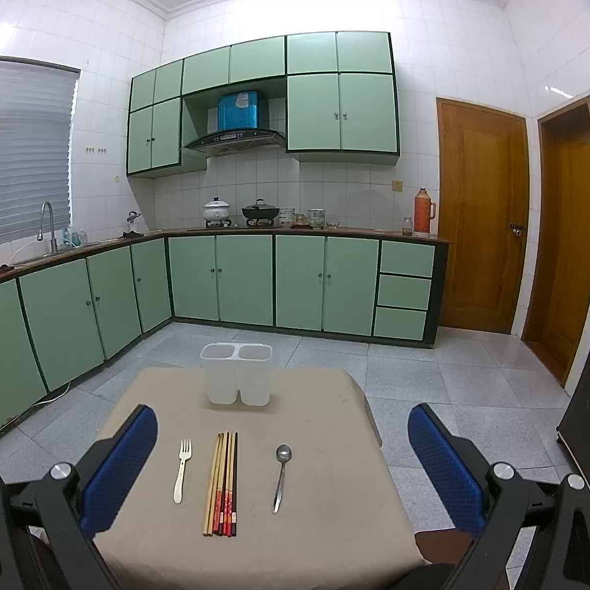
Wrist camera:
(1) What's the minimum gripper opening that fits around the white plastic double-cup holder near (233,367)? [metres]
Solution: 0.139 m
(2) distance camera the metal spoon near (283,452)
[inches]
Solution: 20.7 in
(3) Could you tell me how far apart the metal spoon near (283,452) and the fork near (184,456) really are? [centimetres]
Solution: 18.5 cm
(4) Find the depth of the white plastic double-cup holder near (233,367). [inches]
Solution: 24.8 in
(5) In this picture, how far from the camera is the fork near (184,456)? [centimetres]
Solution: 50.4 cm
